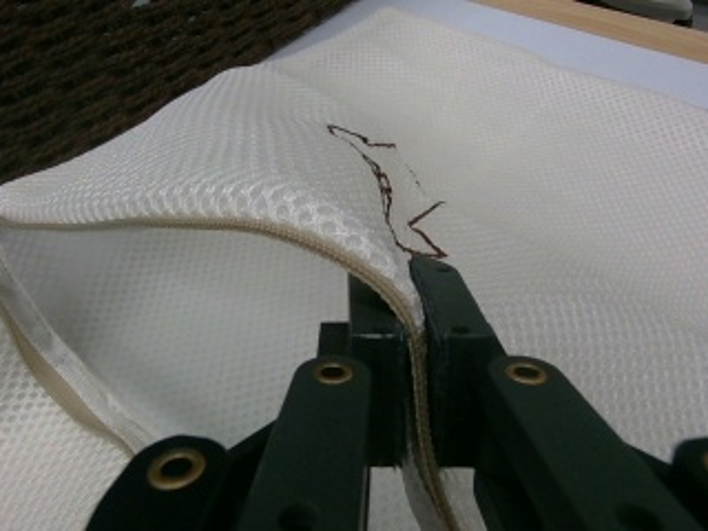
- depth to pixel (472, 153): 25.2 centimeters.
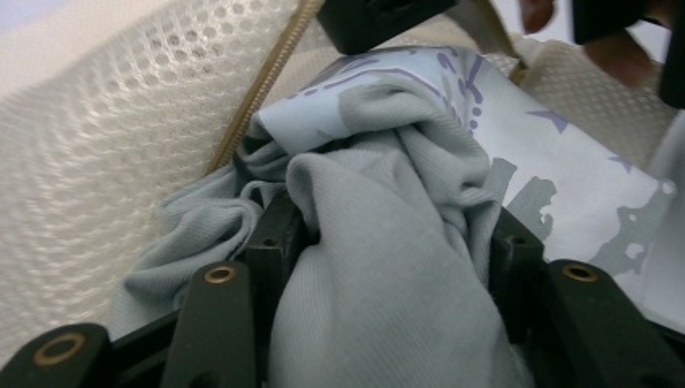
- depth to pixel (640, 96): 15.7 centimeters.
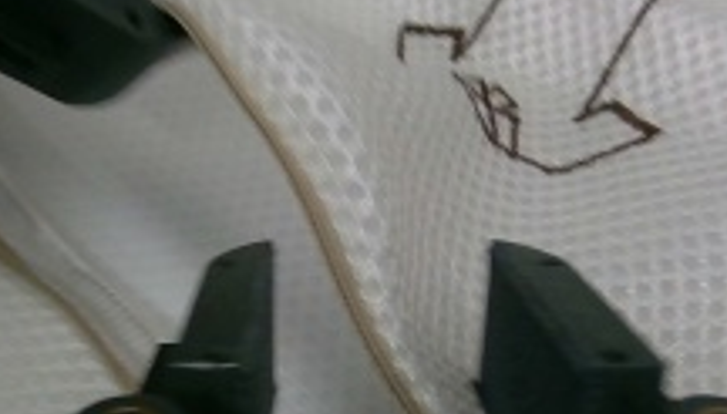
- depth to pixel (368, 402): 10.4 centimeters.
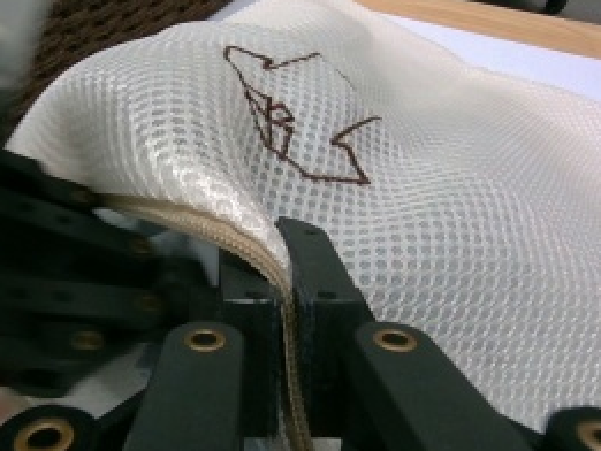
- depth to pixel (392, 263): 14.5 centimeters.
